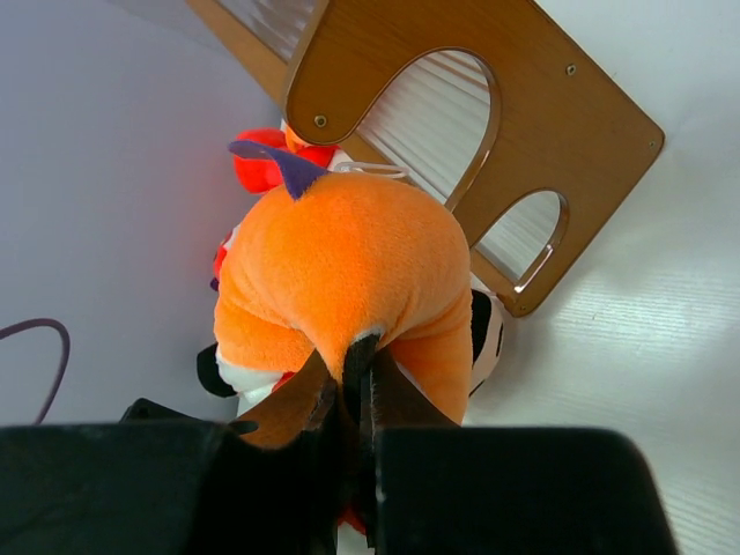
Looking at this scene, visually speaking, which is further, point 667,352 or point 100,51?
point 100,51

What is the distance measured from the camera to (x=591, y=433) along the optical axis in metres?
0.034

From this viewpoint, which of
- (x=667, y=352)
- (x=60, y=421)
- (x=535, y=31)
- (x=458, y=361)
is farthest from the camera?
(x=60, y=421)

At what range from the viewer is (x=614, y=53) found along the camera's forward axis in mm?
405

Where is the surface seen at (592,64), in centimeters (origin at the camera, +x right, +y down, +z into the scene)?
(13.2, -13.0, 27.0)

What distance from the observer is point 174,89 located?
2.621ft

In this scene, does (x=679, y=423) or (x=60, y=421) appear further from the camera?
(x=60, y=421)

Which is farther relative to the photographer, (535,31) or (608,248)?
(608,248)

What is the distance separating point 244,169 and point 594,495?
80.3cm

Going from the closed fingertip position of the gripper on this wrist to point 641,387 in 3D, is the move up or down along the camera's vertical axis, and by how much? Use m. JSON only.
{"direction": "down", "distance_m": 0.064}

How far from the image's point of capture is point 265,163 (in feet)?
2.462

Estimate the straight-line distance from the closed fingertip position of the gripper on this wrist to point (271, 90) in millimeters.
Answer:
167

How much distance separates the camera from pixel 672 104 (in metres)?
0.364

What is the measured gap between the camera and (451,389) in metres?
0.151

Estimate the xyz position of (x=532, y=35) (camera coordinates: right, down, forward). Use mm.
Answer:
(84, -129, 238)

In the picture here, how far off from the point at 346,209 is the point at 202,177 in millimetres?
799

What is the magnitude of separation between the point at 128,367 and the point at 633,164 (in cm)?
79.1

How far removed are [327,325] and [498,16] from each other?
19.3 cm

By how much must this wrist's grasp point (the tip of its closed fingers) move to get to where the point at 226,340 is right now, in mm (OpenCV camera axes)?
(-45, 1, 8)

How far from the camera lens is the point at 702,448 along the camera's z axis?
0.318 meters

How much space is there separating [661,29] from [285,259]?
42.1 centimetres

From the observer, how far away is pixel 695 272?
335 mm

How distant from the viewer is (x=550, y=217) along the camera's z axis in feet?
1.415

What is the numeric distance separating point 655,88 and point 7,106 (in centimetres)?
82.2

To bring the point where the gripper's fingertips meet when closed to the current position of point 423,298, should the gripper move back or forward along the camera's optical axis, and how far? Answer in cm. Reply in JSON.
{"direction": "back", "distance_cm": 2.4}

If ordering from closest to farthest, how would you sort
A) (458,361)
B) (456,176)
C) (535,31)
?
(458,361) < (535,31) < (456,176)

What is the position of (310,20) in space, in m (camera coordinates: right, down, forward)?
(-0.026, -0.111, 0.192)
